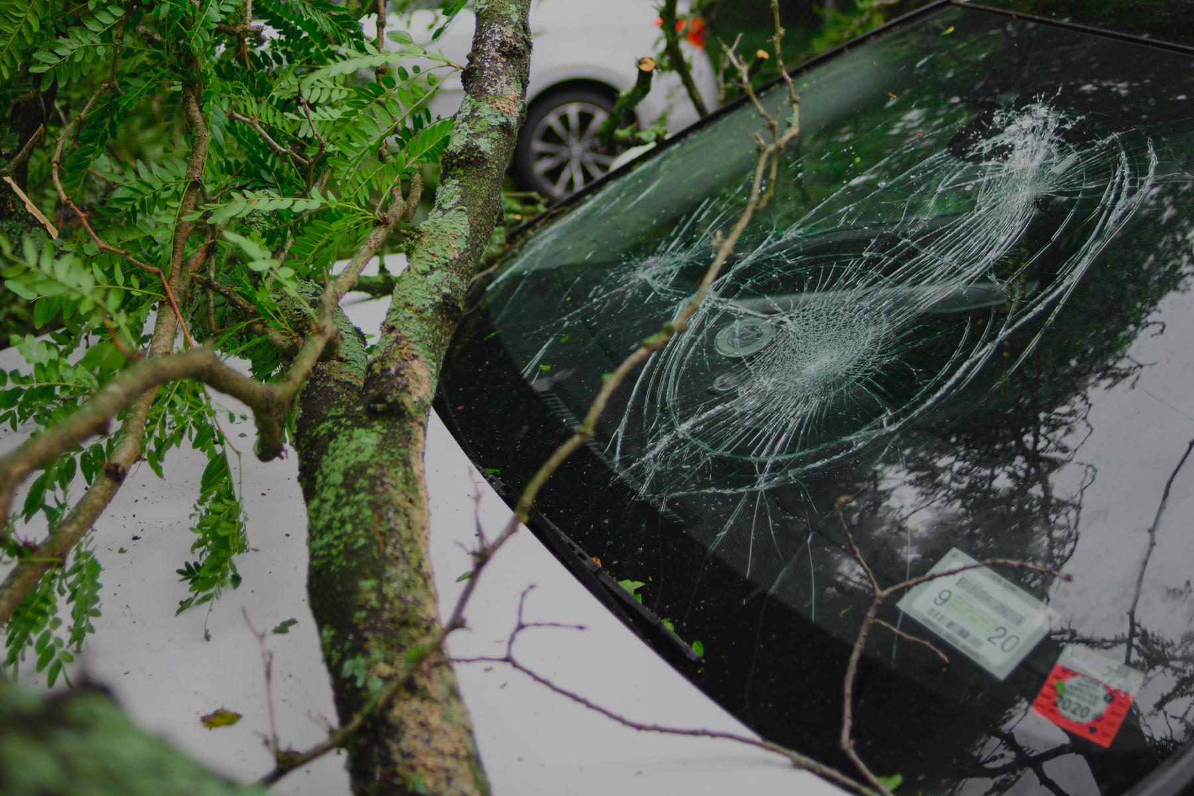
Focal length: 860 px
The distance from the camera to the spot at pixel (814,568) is 67.6 centimetres.
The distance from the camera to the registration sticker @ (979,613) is 62.4 centimetres.
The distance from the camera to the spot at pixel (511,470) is 82.7 centimetres.
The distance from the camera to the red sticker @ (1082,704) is 57.8 centimetres.
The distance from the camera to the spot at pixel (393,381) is 68.1 centimetres.
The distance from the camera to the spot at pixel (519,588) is 71.6 centimetres.
